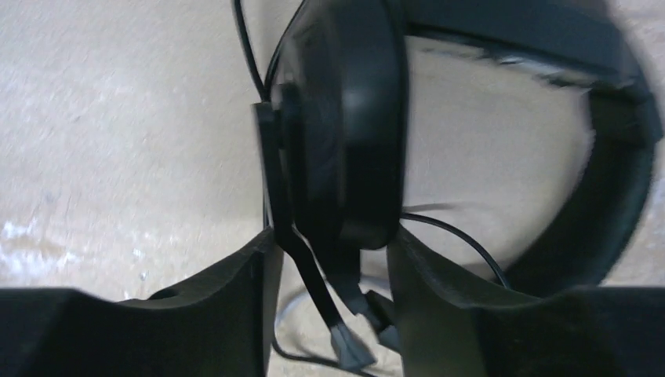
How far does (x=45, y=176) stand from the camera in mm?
144

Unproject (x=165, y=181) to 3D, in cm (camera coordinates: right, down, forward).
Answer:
(-7.9, -0.6, 15.4)

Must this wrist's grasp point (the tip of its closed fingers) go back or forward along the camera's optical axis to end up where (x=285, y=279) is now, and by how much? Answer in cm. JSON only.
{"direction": "forward", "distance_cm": 3.4}

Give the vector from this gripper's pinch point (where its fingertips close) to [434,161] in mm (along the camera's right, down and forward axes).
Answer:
(51, -32, 26)

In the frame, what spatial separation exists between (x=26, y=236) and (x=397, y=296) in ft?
0.541

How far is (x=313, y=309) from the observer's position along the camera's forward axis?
194 mm

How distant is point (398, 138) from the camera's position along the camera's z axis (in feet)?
0.280

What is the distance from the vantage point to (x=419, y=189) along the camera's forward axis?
0.179m

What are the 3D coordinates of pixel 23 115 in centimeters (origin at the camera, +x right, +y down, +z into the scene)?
(-12.6, -3.2, 13.4)

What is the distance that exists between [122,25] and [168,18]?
0.017 metres

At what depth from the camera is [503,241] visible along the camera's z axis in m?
0.202

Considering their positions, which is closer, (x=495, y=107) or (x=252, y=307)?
(x=252, y=307)

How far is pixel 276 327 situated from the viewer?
0.194m

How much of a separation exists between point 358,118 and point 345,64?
1.3 cm

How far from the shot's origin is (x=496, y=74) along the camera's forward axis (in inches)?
6.48

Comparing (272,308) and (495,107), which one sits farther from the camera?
(495,107)

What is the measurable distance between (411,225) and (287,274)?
0.072m

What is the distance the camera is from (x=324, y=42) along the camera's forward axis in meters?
0.086

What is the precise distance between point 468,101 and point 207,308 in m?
0.152

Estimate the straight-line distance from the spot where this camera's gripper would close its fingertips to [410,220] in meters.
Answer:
0.054

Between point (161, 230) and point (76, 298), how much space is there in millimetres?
139

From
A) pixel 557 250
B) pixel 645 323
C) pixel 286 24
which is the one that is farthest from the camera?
pixel 557 250

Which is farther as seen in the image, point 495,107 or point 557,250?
point 557,250

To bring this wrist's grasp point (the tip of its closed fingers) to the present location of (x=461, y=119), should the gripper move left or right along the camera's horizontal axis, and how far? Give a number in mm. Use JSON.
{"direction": "right", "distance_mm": 63}

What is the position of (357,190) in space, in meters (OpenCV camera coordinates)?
(0.005, -0.001, 0.092)

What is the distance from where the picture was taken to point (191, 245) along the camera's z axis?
0.167 meters

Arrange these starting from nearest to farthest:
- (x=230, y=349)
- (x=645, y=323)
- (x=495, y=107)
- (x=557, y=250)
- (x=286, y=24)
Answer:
(x=645, y=323) → (x=230, y=349) → (x=286, y=24) → (x=495, y=107) → (x=557, y=250)
